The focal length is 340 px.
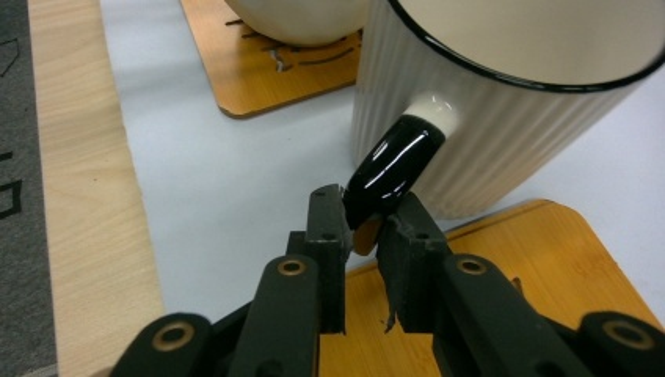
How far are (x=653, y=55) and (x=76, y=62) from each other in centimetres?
29.9

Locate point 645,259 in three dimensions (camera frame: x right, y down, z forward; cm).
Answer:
(15.1, 3.4, 16.2)

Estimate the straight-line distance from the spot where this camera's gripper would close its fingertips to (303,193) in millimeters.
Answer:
63

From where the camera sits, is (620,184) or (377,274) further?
(620,184)

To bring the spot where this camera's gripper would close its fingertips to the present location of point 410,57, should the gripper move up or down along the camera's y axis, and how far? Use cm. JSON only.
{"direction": "up", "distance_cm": 3.9}

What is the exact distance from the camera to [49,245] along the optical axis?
17.4 centimetres

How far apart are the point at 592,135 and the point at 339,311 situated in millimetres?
197

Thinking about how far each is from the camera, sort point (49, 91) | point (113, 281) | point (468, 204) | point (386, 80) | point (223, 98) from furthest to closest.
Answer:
point (49, 91) > point (223, 98) > point (113, 281) > point (468, 204) > point (386, 80)

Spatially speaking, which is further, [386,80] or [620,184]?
[620,184]

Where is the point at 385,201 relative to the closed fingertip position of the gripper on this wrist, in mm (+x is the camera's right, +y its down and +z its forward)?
(4, -4, -28)

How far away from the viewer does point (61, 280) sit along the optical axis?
16.6 centimetres

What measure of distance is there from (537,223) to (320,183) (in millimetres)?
107

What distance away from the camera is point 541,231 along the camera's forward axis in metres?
0.160

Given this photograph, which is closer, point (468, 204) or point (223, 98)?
point (468, 204)

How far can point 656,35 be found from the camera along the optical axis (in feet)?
0.323

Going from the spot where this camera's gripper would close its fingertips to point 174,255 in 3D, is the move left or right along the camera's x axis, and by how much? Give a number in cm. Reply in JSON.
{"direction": "left", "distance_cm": 8.1}

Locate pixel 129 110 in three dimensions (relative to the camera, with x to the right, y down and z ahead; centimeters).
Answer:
(-11.4, -4.4, 19.0)

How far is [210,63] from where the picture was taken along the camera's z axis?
202mm

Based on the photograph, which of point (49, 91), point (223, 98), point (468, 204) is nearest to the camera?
point (468, 204)

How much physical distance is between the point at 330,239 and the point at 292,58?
0.524ft

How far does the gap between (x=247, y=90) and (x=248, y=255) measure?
9.5 cm

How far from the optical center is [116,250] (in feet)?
0.570

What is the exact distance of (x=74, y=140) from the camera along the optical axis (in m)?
0.202

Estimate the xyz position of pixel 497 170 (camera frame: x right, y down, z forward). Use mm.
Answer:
(60, -7, 122)

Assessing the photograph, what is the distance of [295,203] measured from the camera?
0.554ft

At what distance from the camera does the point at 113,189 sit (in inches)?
7.41

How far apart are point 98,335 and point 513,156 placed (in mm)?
192
